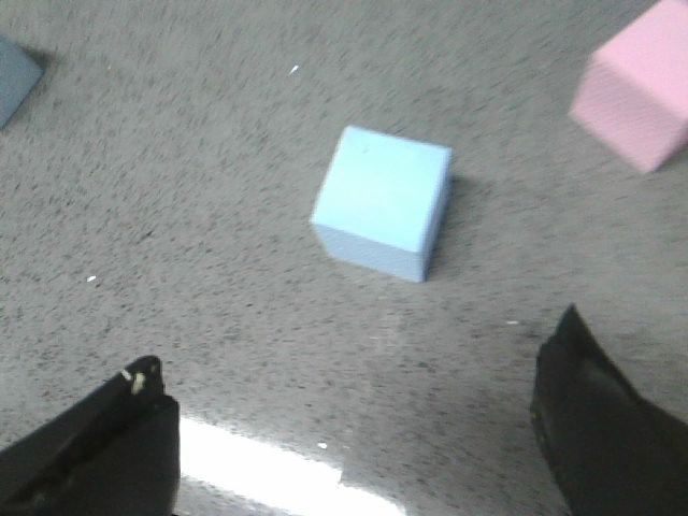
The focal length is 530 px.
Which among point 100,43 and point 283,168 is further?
point 100,43

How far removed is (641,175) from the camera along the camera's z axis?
0.321 meters

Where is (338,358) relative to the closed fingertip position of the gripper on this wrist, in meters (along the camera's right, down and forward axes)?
(-0.004, 0.034, 0.194)

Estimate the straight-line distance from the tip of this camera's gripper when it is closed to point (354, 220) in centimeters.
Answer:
16.4

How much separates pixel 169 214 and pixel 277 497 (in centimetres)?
19.0

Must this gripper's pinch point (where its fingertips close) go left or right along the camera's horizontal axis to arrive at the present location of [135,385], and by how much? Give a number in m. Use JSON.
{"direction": "left", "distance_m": 0.041}

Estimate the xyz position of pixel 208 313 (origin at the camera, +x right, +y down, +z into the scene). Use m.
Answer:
(-0.083, 0.042, 0.331)

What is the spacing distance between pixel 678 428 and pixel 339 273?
254 millimetres

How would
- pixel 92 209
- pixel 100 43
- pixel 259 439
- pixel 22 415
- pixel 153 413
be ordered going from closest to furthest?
pixel 153 413 → pixel 259 439 → pixel 22 415 → pixel 92 209 → pixel 100 43

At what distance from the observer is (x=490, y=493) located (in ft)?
0.903

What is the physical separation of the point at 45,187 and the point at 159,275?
11.8 centimetres

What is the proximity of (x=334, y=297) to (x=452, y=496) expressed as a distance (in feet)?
0.410

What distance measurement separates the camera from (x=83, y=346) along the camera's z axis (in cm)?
33.6

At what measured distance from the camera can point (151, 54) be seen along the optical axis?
412mm

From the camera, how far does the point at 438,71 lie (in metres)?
0.368

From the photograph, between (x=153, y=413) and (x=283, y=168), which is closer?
(x=153, y=413)

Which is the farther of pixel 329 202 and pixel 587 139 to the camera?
pixel 587 139

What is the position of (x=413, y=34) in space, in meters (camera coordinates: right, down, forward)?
(0.052, -0.151, 0.382)

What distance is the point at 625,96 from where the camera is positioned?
293 millimetres

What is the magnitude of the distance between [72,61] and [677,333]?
45.8 centimetres

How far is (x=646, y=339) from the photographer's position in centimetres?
28.9

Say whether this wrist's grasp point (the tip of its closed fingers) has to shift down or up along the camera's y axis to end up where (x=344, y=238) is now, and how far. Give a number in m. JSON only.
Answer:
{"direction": "up", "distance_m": 0.036}

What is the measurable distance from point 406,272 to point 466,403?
3.09 inches

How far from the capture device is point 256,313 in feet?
1.071

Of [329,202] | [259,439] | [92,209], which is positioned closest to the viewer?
[329,202]

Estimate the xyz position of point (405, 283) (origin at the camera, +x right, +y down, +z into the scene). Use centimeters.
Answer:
(4.0, 2.3, 32.0)

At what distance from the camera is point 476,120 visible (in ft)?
1.149
